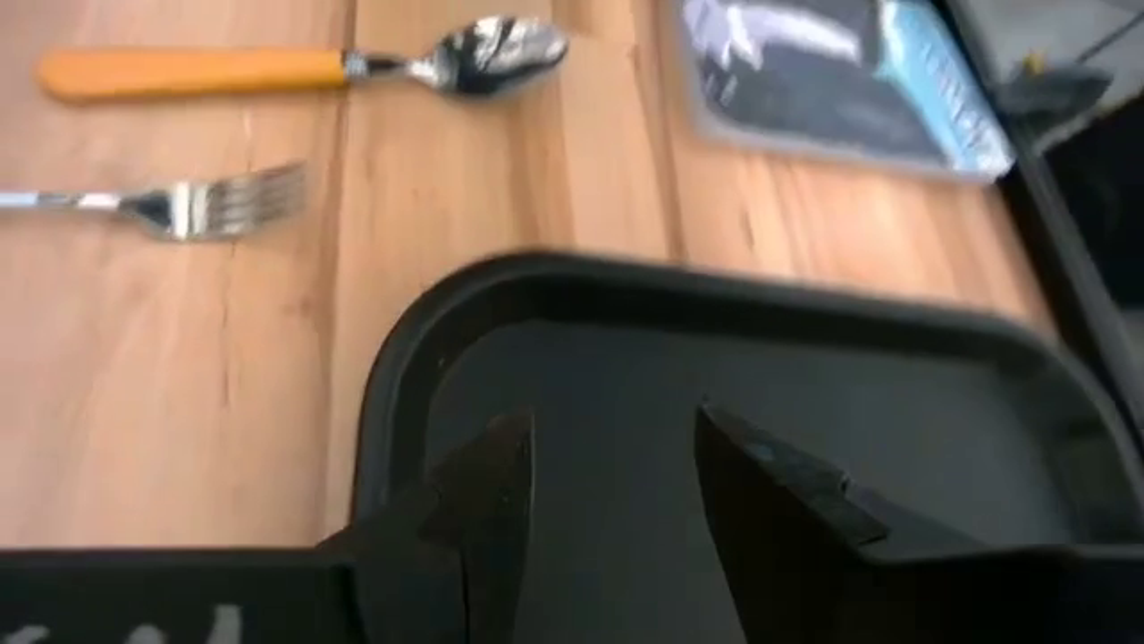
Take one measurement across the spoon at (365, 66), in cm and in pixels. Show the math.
Actual span ≈ 19.2 cm
Edge pixels: (48, 90), (566, 51)
Span in the image = √((566 - 48)² + (90 - 51)²) = 519 px
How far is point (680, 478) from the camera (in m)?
0.219
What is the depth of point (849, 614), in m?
0.059
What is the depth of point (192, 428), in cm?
17.3
